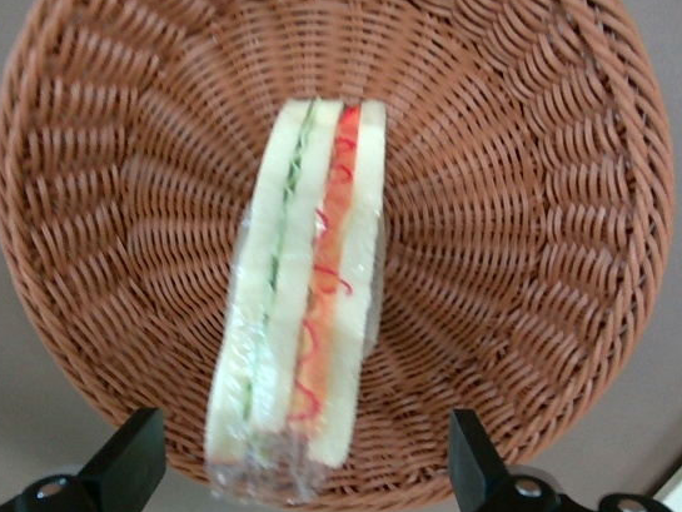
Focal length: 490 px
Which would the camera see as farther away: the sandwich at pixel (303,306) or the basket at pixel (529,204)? The basket is more distant.
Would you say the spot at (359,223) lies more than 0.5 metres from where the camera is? No
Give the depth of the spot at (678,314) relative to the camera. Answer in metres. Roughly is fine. About 0.26 metres.
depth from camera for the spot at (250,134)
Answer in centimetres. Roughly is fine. It's about 23 centimetres away.
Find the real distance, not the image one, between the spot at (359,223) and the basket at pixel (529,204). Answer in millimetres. I'd say 102 millimetres.
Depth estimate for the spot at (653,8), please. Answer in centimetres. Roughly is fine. 22 centimetres, roughly.
